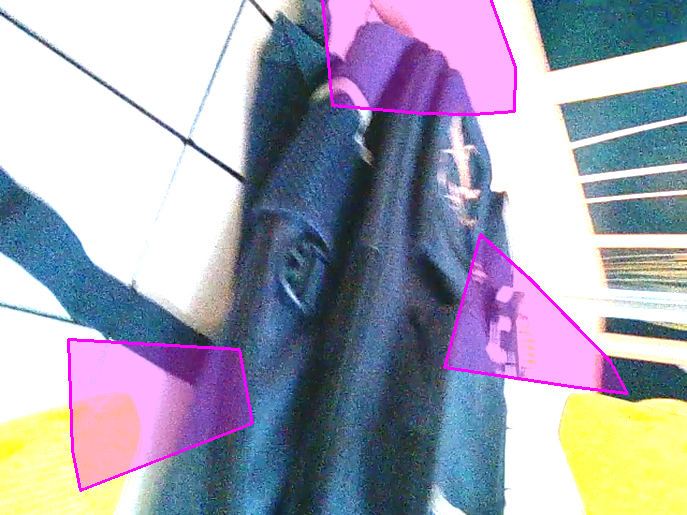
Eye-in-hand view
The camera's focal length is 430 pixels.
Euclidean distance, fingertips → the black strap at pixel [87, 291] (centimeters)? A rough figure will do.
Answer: Approximately 14 cm
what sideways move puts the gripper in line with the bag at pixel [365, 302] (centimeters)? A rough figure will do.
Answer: Right: 1 cm
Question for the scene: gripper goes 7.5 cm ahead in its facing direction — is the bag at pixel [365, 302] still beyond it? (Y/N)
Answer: Y
